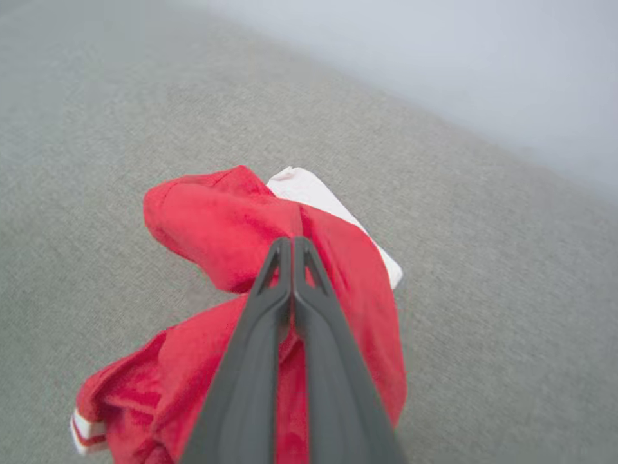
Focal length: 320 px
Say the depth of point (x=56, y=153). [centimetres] About 27.5 centimetres from the camera.
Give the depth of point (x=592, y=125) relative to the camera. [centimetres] 41.0 centimetres from the camera.
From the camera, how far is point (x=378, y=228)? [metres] Looks like 0.265 metres.
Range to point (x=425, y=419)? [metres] It's roughly 0.202 metres from the lens.
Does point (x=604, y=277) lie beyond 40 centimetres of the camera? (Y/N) N
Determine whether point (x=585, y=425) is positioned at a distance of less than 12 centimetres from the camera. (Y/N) N
